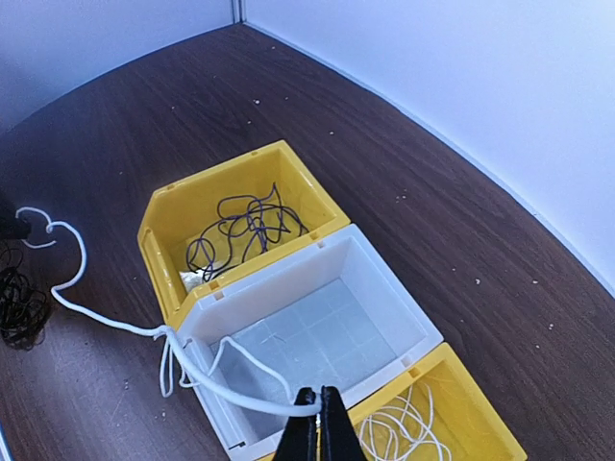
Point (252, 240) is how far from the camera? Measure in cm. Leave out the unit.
34.1
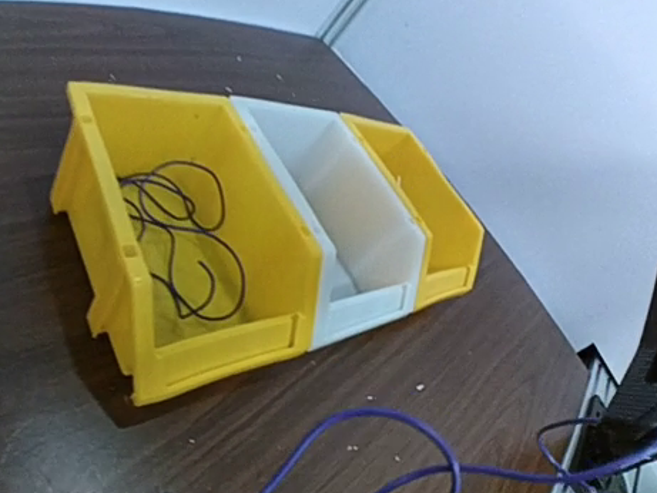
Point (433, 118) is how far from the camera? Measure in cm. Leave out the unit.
76.7
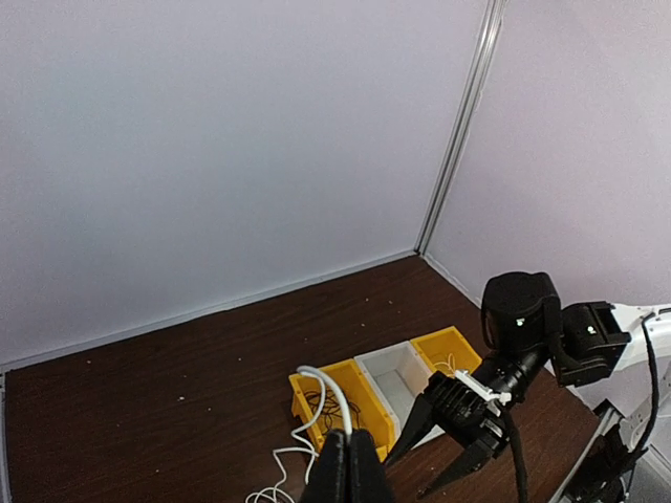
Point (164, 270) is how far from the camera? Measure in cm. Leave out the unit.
62.6
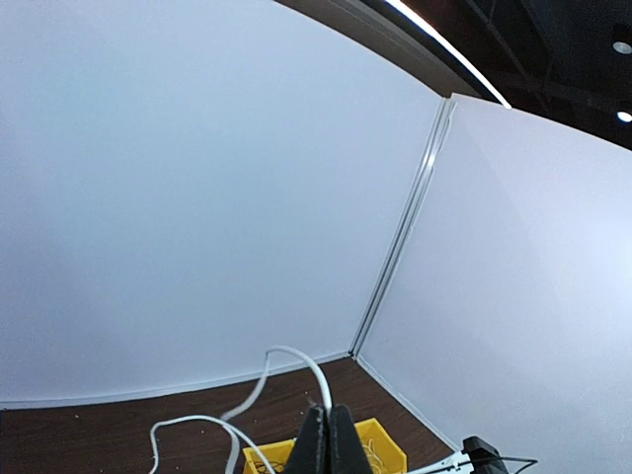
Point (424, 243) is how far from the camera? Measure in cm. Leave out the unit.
101.5
